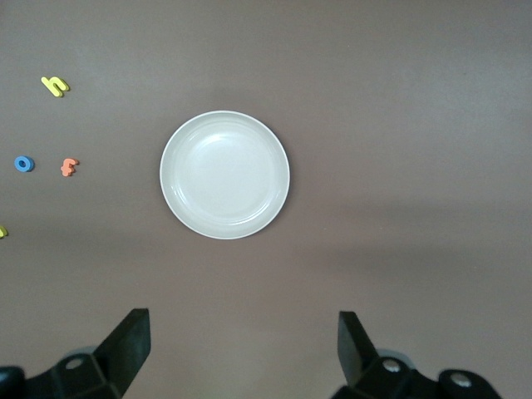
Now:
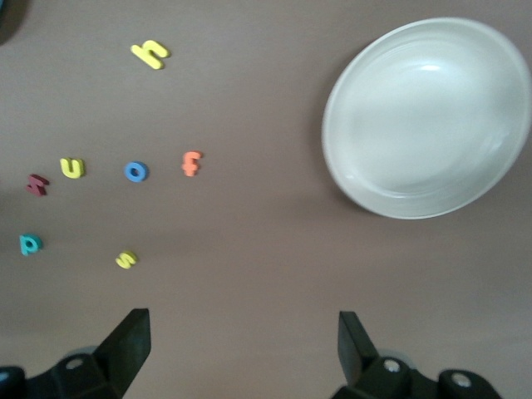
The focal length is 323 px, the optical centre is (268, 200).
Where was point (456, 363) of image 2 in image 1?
[249, 365]
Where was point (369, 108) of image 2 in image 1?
[197, 156]
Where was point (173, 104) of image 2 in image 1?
[64, 122]
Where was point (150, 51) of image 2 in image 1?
[54, 83]
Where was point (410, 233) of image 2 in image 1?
[219, 252]
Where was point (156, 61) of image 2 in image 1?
[58, 92]
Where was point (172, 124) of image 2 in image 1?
[60, 136]
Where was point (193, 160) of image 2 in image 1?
[70, 165]
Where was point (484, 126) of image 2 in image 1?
[268, 185]
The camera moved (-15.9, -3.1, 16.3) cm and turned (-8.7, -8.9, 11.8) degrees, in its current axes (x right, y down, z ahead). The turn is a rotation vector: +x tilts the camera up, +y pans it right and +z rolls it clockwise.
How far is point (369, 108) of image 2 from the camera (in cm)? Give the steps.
Match in image 1: (197, 156)
Lens distortion: small
With the camera's turn undone = (197, 156) rotated by (8.7, 8.9, -11.8) degrees = (234, 117)
Parallax in x = 234 - 369 = -135 px
Pixels from centre = 234 - 268 = -34 px
Depth = (focal length · move right - pixels from centre · move ahead) / parallax = (323 · (-15.9) - (-34) · 16.3) / (-135) = (-5135.7 - (-554.2)) / (-135) = -4581.5 / (-135) = 33.9 cm
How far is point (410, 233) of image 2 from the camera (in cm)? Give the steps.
Match in image 1: (219, 252)
Lens distortion: small
With the camera's turn undone = (219, 252) rotated by (8.7, 8.9, -11.8) degrees = (276, 206)
Parallax in x = 276 - 410 = -134 px
Pixels from centre = 276 - 268 = 8 px
Depth = (focal length · move right - pixels from centre · move ahead) / parallax = (323 · (-15.9) - 8 · 16.3) / (-134) = (-5135.7 - 130.4) / (-134) = -5266.1 / (-134) = 39.3 cm
